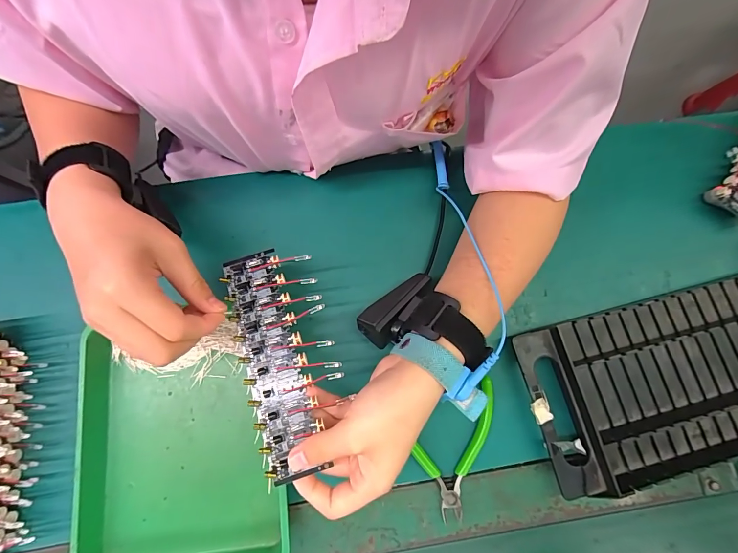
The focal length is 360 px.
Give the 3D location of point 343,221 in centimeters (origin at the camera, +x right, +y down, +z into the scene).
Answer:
(-2.5, -5.3, 34.7)

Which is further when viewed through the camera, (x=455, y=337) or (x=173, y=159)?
(x=173, y=159)

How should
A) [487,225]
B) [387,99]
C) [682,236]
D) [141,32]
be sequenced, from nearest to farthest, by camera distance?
1. [141,32]
2. [387,99]
3. [487,225]
4. [682,236]

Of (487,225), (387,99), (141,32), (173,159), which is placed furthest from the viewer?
(173,159)

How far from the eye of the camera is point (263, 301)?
0.275 m

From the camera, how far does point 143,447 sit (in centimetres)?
30.7

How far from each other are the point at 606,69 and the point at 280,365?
11.17 inches

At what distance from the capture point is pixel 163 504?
0.980ft

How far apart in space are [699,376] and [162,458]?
1.571 feet

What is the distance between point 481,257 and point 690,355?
0.238 metres

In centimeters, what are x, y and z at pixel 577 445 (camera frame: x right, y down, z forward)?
(16.9, 13.7, 29.3)

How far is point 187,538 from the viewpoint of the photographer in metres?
0.295

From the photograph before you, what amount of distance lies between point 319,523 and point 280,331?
170 millimetres

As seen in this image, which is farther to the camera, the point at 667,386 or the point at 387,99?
the point at 667,386

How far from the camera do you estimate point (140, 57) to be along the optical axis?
20.6 cm

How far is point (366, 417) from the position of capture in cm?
21.5

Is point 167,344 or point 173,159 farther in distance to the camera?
point 173,159

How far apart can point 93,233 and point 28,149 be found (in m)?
1.291

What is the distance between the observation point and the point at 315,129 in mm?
245

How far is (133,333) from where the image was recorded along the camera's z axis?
0.708 feet

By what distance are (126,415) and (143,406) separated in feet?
0.058

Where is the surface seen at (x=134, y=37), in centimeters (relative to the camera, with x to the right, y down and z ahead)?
(-12.7, -12.9, 19.5)

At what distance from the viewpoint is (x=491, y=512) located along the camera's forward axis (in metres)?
0.306
